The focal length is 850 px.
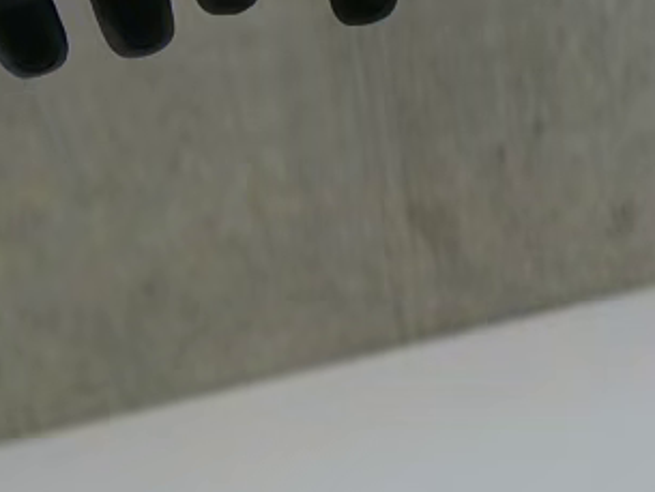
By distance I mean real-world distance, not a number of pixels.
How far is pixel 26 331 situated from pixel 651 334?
50.4 cm

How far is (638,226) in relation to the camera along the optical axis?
2.482ft

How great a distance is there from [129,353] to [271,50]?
26.4cm

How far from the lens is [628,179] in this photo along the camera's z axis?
744 millimetres

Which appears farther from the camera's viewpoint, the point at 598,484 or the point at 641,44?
the point at 641,44

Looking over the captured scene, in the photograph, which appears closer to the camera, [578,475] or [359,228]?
[578,475]

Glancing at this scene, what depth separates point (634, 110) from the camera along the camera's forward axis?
28.79 inches

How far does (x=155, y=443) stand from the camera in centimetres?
63.8

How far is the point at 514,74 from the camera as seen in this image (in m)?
0.700

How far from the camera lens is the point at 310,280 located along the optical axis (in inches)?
27.66

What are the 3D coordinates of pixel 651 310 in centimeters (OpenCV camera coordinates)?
(28.7, 5.7, 72.7)

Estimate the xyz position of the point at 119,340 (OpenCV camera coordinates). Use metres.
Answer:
(-0.165, 0.076, 0.681)

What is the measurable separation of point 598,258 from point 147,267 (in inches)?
15.61

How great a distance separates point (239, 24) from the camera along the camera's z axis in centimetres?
64.6

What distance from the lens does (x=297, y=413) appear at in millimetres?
644

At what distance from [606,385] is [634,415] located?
0.145 ft

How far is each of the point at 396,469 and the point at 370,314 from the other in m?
0.186

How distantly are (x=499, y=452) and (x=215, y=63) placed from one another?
353 millimetres

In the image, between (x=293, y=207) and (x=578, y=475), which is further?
(x=293, y=207)

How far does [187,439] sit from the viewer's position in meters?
0.636

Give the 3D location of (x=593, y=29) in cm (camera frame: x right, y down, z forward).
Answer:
(22.6, -18.4, 70.6)
